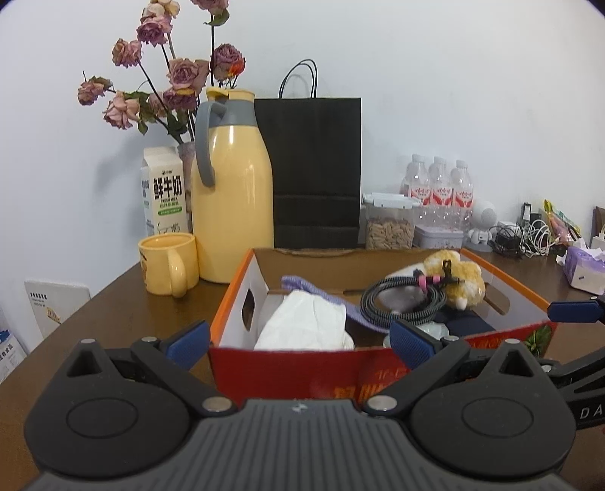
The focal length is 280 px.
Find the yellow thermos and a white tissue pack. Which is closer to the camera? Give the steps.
Yellow thermos: pixel (232, 196), depth ≈ 40.8 cm
White tissue pack: pixel (306, 320), depth ≈ 25.0 cm
Compare the depths: 25.0 < 40.8
Answer: white tissue pack
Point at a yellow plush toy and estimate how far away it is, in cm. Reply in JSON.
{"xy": [461, 277], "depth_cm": 27.3}
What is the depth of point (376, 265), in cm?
39.9
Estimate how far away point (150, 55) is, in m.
0.53
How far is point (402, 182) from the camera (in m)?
0.65
